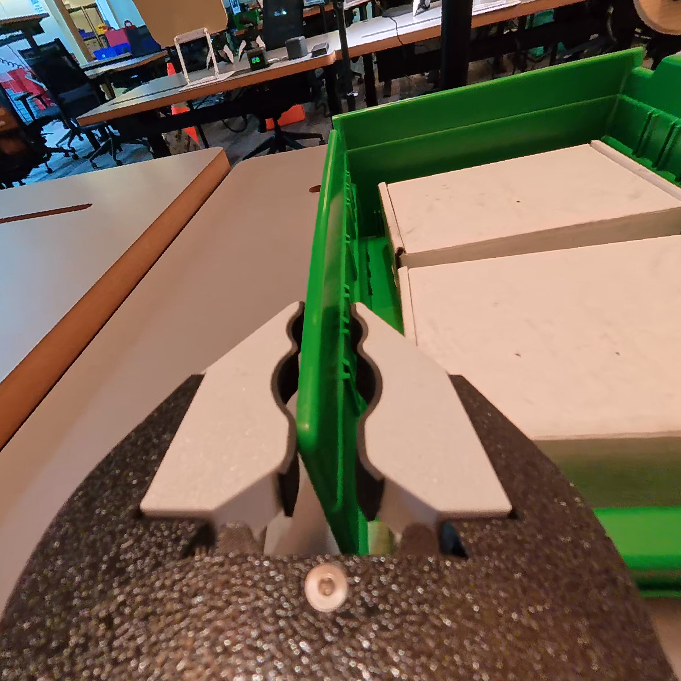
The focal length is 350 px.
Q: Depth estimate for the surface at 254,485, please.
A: Somewhere near 67 mm.
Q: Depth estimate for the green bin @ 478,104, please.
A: Somewhere near 267 mm.
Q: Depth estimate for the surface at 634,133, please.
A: Somewhere near 251 mm.
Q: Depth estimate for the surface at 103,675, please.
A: Somewhere near 41 mm.
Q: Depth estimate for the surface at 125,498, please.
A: Somewhere near 64 mm.
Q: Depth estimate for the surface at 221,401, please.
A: Somewhere near 86 mm.
